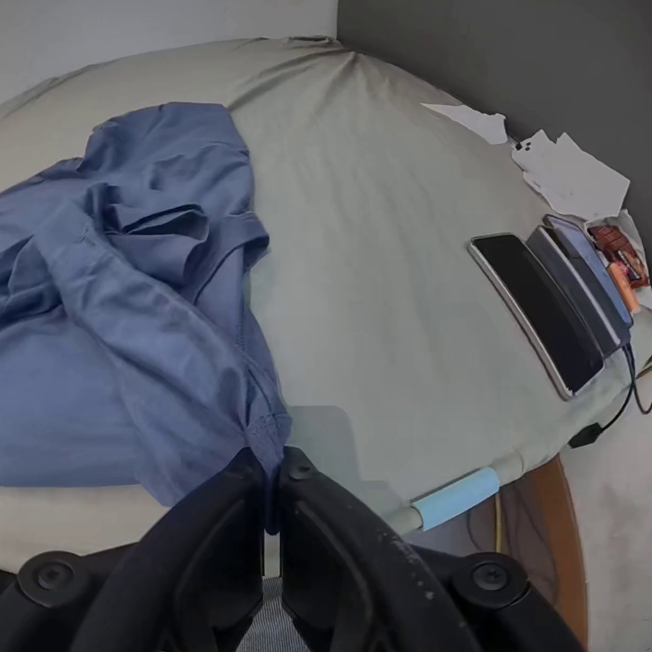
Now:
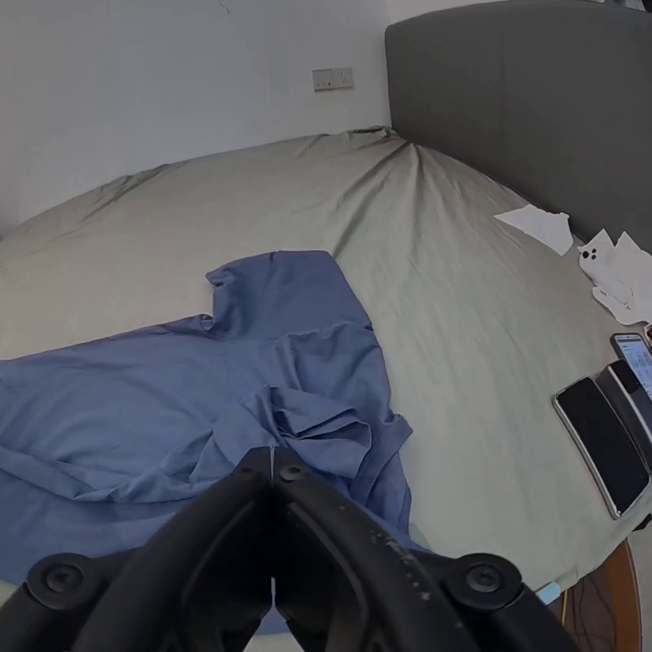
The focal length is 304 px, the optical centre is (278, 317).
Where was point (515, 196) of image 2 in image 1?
[451, 97]
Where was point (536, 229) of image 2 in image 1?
[467, 121]
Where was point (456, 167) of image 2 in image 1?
[393, 70]
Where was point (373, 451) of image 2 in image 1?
[209, 244]
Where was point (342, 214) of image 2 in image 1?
[252, 85]
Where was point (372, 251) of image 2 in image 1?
[273, 108]
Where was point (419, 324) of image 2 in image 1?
[306, 158]
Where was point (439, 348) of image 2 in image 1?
[325, 177]
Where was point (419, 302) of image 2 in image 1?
[311, 144]
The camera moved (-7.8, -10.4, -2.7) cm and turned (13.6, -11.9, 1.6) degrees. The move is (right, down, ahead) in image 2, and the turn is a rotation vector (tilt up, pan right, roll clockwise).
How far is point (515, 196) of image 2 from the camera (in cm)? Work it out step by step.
In image 1: (451, 97)
Lens distortion: too large to triangulate
Estimated depth: about 55.2 cm
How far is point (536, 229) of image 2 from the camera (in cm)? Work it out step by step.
In image 1: (467, 121)
Lens distortion: too large to triangulate
Estimated depth: about 43.9 cm
